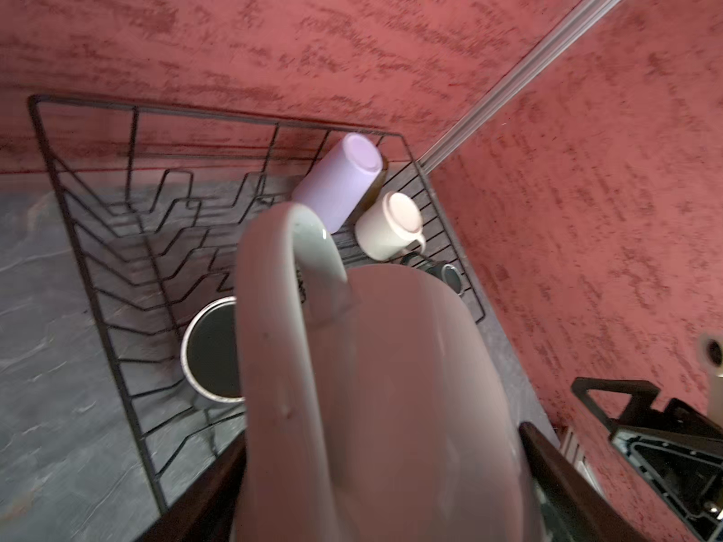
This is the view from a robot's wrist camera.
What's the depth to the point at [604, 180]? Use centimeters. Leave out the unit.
56.1
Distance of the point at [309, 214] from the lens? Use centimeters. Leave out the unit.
7.9
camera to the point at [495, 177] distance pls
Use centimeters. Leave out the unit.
70.9
